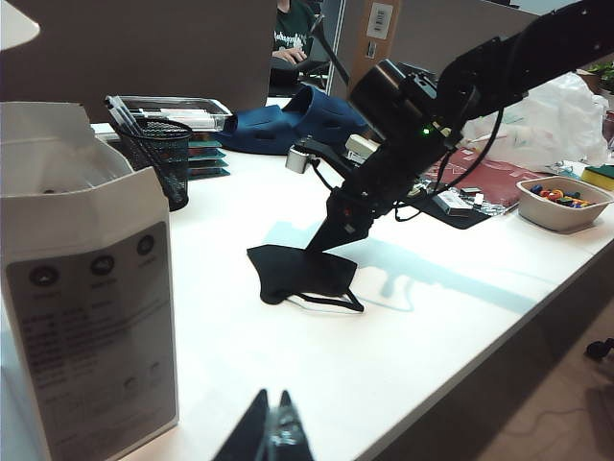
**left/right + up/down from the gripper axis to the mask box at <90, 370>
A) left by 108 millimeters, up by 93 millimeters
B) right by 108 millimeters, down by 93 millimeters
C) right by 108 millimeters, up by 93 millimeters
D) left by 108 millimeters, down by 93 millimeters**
D

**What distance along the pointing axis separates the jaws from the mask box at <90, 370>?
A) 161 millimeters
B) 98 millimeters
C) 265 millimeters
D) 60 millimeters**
B

